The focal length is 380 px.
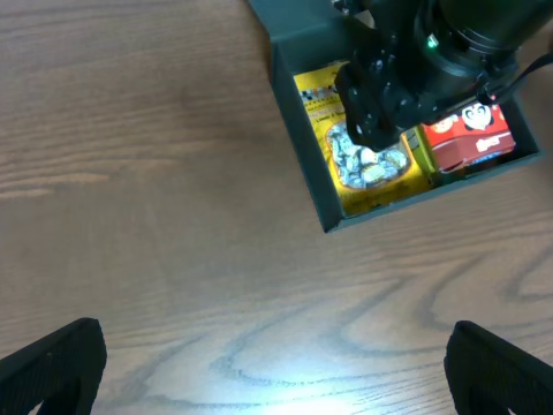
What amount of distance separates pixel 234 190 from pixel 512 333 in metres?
0.323

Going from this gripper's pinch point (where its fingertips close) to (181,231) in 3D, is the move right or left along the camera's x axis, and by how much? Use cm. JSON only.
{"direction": "left", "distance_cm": 9.7}

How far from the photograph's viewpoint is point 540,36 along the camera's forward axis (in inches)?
17.59

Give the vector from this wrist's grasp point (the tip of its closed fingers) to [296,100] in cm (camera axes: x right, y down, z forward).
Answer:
(2.1, -13.4, 25.8)

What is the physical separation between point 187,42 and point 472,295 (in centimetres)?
41.9

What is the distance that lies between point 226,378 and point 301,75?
12.72 inches

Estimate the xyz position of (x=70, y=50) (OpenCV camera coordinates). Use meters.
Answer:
(-0.236, -0.180, 0.423)

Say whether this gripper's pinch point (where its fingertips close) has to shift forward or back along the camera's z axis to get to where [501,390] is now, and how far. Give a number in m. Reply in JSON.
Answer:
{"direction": "back", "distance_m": 0.022}

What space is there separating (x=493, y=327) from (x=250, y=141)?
0.320m

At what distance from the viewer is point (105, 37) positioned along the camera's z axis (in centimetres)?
42.7

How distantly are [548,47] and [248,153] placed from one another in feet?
1.248

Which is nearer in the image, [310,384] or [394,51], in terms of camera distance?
[394,51]

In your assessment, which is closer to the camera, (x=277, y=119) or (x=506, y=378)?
(x=506, y=378)

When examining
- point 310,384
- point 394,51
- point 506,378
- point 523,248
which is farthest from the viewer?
point 523,248

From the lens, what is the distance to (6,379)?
0.063 meters

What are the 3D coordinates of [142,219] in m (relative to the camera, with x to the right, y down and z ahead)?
(-0.141, 0.013, 0.390)

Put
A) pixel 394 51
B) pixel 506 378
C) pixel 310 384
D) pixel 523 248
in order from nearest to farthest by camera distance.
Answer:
1. pixel 506 378
2. pixel 394 51
3. pixel 310 384
4. pixel 523 248

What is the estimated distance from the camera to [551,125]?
1.396ft

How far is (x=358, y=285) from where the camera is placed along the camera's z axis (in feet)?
1.268

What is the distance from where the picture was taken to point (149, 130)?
16.06 inches

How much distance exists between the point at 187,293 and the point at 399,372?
22.7 cm

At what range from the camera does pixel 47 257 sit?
0.380 m

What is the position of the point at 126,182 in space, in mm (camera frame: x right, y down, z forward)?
(-161, -27, 397)

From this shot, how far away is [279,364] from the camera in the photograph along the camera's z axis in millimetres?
369

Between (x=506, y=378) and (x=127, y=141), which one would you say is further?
(x=127, y=141)

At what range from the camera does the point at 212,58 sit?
42.7cm

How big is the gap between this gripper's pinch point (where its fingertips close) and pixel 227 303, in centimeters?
29.4
